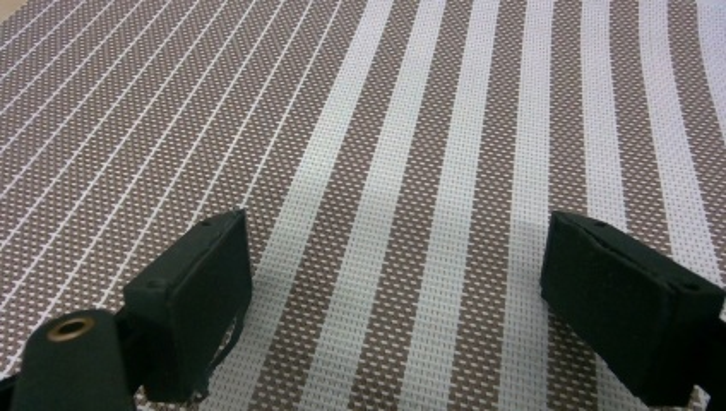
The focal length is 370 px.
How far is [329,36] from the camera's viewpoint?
0.154 metres

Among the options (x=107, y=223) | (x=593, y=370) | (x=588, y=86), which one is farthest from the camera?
(x=588, y=86)

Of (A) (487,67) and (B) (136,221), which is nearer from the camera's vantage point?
(B) (136,221)

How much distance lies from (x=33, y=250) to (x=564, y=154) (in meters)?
0.167

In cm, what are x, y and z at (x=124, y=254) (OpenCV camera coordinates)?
(-6.9, 1.4, 10.8)

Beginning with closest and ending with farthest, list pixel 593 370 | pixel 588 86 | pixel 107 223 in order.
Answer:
pixel 593 370 → pixel 107 223 → pixel 588 86

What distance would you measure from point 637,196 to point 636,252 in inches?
2.43

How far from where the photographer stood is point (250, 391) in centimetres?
8.9

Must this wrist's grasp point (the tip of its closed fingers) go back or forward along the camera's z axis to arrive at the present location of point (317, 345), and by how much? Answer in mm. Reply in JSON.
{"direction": "back", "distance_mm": 18}

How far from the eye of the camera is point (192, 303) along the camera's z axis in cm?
6.3

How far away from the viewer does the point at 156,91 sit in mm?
140

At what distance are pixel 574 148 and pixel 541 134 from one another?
0.011 metres

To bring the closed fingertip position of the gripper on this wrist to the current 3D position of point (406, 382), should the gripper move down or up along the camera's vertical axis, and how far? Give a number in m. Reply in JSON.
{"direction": "down", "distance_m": 0.036}

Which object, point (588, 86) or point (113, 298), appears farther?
point (588, 86)

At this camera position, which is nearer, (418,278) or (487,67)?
(418,278)

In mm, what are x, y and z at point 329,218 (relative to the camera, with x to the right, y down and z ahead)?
(-10, 4, 112)

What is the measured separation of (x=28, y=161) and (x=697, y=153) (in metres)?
0.224

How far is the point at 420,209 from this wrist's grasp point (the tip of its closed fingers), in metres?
0.010

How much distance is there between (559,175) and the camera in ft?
0.390

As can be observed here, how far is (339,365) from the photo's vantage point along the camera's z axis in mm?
92

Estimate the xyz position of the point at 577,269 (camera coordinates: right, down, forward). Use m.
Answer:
(0.043, 0.013, 0.075)

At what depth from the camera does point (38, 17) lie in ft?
0.536

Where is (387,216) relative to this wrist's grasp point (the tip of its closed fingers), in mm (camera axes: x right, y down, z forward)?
(-1, -3, 0)

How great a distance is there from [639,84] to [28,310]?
212 mm

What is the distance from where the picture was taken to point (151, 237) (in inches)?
4.34

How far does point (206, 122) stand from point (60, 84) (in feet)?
0.211

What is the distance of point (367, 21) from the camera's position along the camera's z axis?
0.159 m
